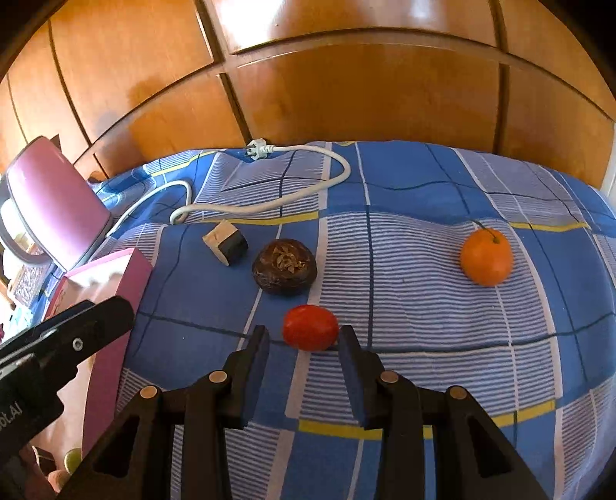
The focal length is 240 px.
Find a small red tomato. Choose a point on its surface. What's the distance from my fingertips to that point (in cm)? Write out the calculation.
Where the fingertips would meet: at (304, 333), depth ≈ 12.9 cm
Small red tomato: at (308, 327), depth ≈ 12.0 cm
Forward = object depth - fingertip depth = 12.0 - 12.9 = -0.9 cm
Right of the fingertips ≈ 0.2 cm
Down from the fingertips ≈ -0.6 cm
Straight-line distance = sqrt(forward^2 + right^2 + down^2) = sqrt((-0.9)^2 + 0.2^2 + (-0.6)^2) = 1.1 cm
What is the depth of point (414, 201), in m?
0.184
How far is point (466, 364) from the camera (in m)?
0.102
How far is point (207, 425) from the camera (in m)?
0.053
